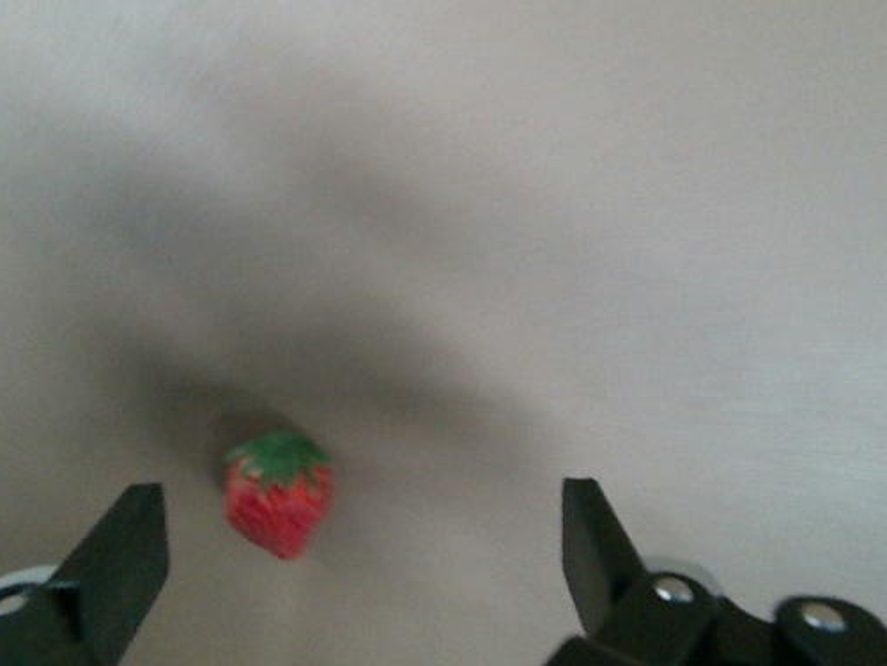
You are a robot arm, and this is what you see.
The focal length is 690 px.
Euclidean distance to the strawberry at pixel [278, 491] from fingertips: 2.0in.
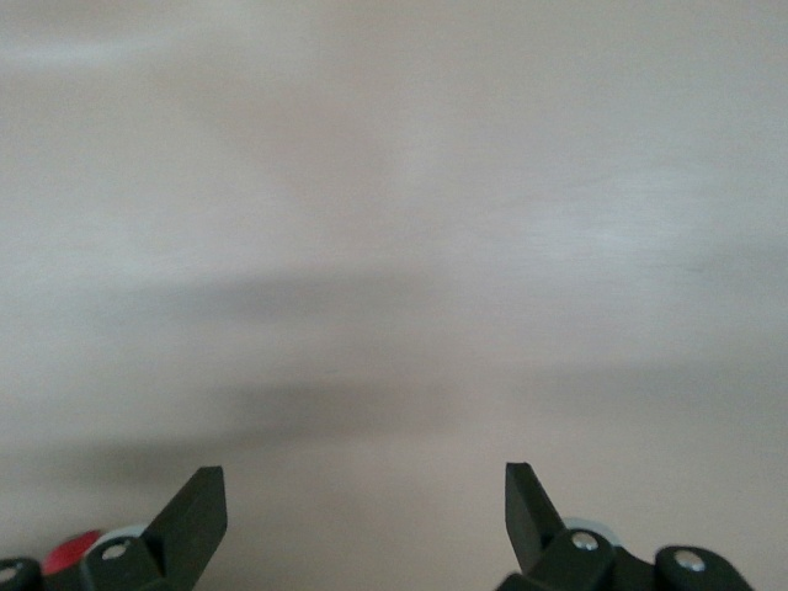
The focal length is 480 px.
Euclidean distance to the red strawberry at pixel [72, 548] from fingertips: 12.1in.
